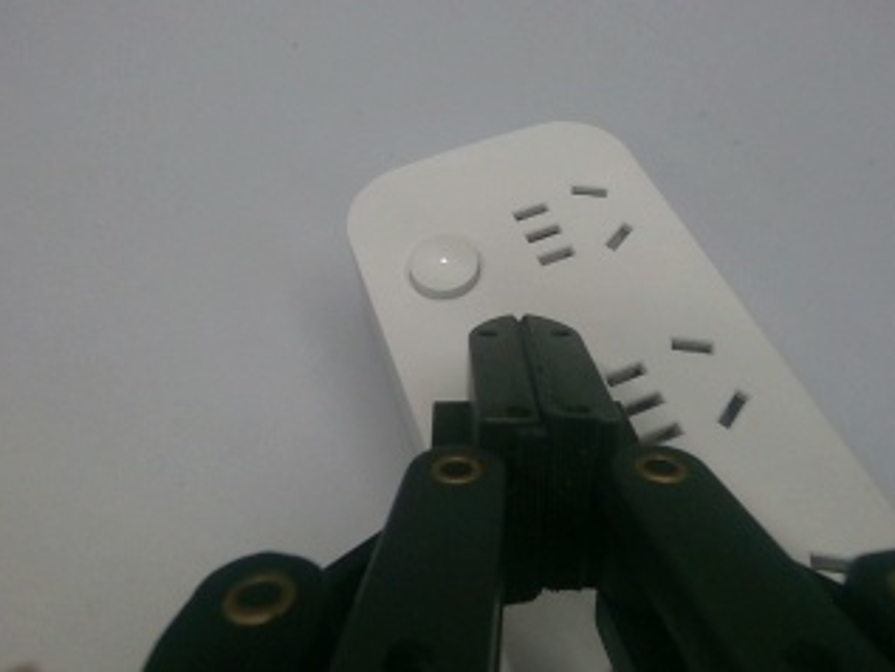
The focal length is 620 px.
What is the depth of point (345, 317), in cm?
16.4
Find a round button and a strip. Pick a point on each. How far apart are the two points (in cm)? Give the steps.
Round button: pixel (444, 264), depth ~ 13.1 cm
Strip: pixel (557, 258), depth ~ 13.6 cm
Offset across the image ~ 2.5 cm
Depth offset = 13.6 - 13.1 = 0.5 cm
Straight-line distance = sqrt(offset across the image**2 + depth offset**2) = sqrt(2.5**2 + 0.5**2) = 2.5 cm
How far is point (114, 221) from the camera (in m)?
0.184
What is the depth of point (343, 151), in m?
0.196
